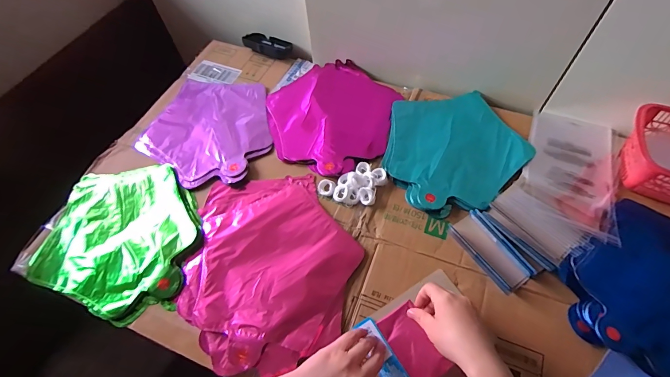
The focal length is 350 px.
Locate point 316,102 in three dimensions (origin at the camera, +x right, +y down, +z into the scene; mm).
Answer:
(-37, -169, 681)

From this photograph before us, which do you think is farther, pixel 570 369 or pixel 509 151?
pixel 509 151

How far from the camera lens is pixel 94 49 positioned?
0.90 metres

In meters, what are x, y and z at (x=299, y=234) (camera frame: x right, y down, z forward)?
(-0.055, 0.071, 0.533)

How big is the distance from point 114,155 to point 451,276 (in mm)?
632

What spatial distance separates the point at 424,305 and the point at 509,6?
53.1cm

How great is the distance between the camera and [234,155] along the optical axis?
61.5 centimetres

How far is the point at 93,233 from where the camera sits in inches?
21.81

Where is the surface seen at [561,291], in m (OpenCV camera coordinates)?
(0.311, 0.142, 0.479)

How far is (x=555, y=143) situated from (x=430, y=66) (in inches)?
10.48

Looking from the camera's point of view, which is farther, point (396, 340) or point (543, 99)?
point (543, 99)

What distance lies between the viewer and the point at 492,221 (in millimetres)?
515

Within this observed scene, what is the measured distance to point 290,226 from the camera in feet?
1.77

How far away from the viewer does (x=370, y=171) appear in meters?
0.58

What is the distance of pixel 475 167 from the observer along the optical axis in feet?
1.92

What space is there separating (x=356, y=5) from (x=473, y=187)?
0.38 meters

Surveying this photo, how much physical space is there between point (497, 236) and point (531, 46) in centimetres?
37.1

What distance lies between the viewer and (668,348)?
1.393 ft

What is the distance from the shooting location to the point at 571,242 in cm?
50.6

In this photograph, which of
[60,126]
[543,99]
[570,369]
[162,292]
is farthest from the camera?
[60,126]

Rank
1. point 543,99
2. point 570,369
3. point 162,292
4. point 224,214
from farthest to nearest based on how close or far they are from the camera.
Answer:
point 543,99, point 224,214, point 162,292, point 570,369

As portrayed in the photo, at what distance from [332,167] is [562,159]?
390 mm

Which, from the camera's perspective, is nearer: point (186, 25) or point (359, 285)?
point (359, 285)
